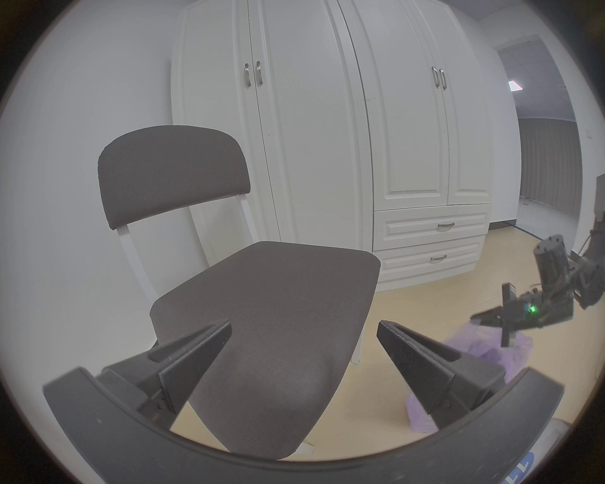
[INFO] viewer distance to the spot at (x=198, y=282): 31.1 centimeters
[INFO] depth of the spot at (x=294, y=295): 24.4 centimeters
[INFO] closest to lens, the spot at (x=327, y=210) or the spot at (x=415, y=338): the spot at (x=415, y=338)
[INFO] the spot at (x=294, y=295)–the spot at (x=327, y=210) distance: 46.2 centimeters
[INFO] depth reading for the spot at (x=160, y=277): 63.6 centimeters
